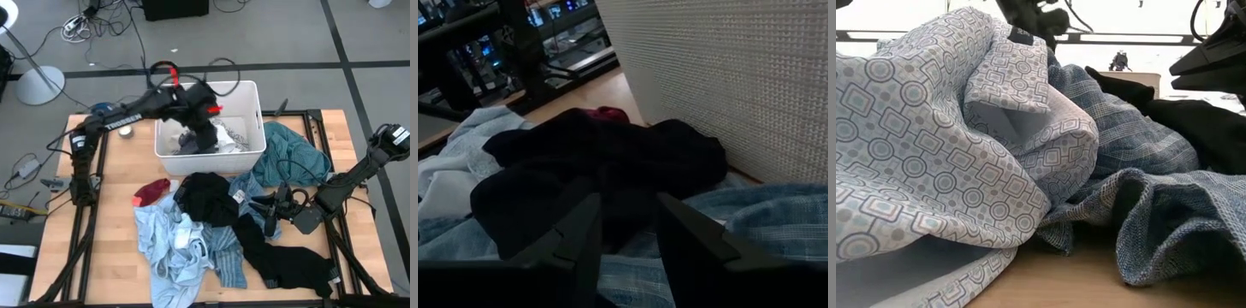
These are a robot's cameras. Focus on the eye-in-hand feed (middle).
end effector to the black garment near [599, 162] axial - 98 mm
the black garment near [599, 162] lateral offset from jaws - 12 mm left
